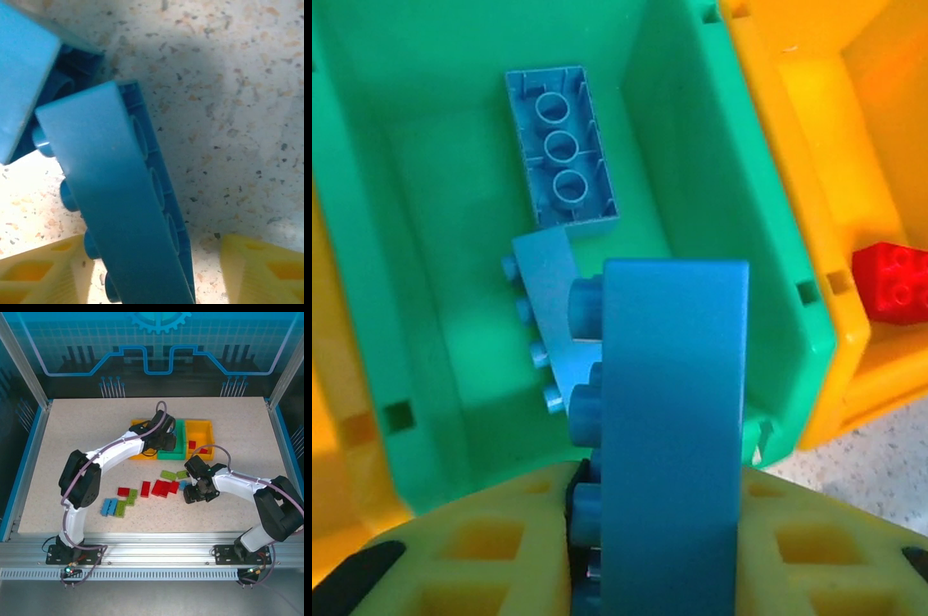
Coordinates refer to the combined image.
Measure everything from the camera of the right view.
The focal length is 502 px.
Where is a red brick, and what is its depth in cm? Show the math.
Location: (898, 283)
Edges: (896, 244), (896, 324)
Size in the image = 324 - 244 = 80 px
Actual size ≈ 3.5 cm
Distance = focal length × actual size / size in the image = 502 × 3.5 / 80 = 22.0 cm
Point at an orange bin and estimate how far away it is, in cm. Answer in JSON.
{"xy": [799, 167], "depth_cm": 14.7}
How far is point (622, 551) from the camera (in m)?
0.068
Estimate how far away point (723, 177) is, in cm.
15.7
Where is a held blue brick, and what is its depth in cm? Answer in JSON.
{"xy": [670, 423], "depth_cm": 6.7}
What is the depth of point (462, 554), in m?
0.064
